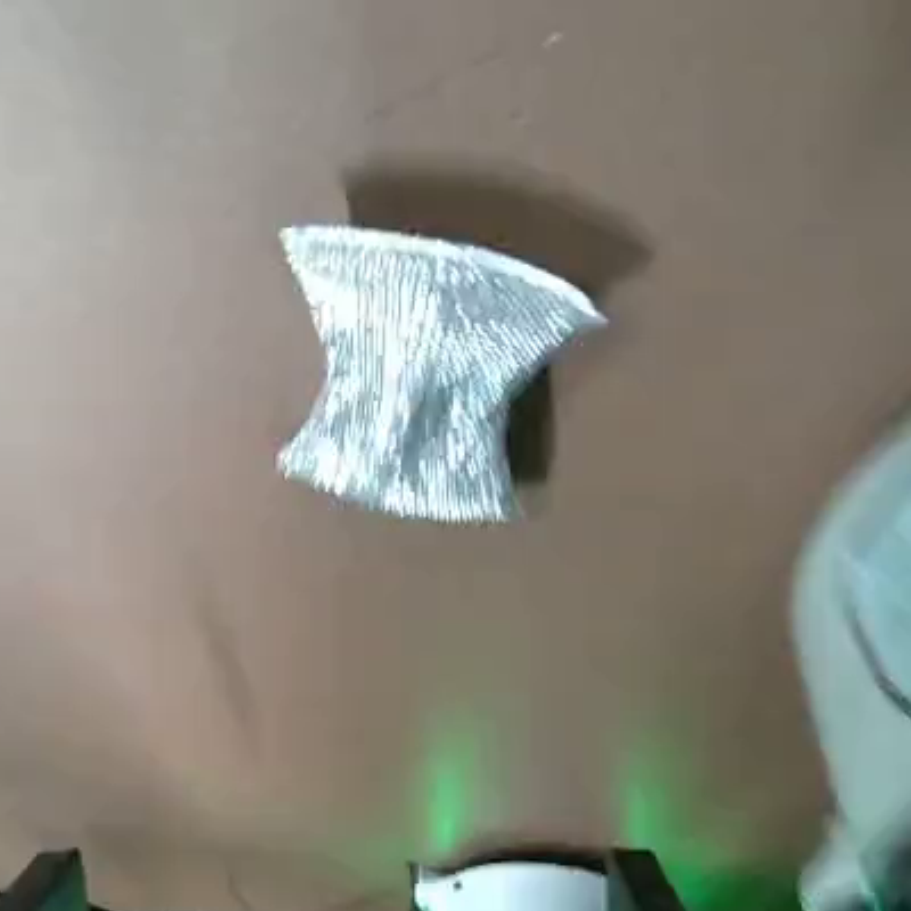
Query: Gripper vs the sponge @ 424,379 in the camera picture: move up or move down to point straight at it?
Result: Up
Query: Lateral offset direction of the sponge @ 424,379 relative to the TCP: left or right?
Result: Right
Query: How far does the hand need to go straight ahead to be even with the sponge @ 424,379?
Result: About 0.131 meters
